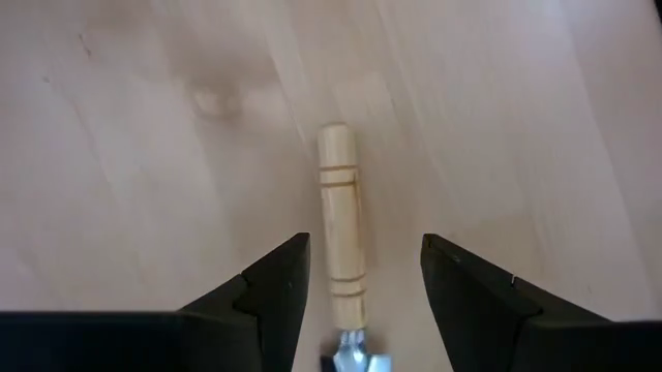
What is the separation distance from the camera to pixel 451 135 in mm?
170

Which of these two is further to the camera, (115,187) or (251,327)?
(115,187)

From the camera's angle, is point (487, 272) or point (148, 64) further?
point (148, 64)

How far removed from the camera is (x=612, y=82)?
17.4cm

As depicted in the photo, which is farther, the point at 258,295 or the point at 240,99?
the point at 240,99

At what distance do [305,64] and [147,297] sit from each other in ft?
0.458

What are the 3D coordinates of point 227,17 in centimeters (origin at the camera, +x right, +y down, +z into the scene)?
(-5.3, -8.5, 16.3)

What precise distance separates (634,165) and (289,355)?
0.202m

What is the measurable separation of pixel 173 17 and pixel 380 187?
13.2cm

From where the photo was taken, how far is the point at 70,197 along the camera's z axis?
16.2 centimetres

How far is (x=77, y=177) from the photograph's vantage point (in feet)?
0.531

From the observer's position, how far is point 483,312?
0.070 m

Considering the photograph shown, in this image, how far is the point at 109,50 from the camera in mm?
161

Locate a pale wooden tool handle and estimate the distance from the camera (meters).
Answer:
[339, 216], 0.157 meters

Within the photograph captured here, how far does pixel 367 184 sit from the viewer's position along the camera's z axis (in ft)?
0.552

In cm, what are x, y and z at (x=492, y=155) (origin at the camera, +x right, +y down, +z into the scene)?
(8.2, -1.7, 17.2)

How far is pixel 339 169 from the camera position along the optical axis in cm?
15.4

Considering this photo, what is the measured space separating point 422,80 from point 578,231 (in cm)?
11.5
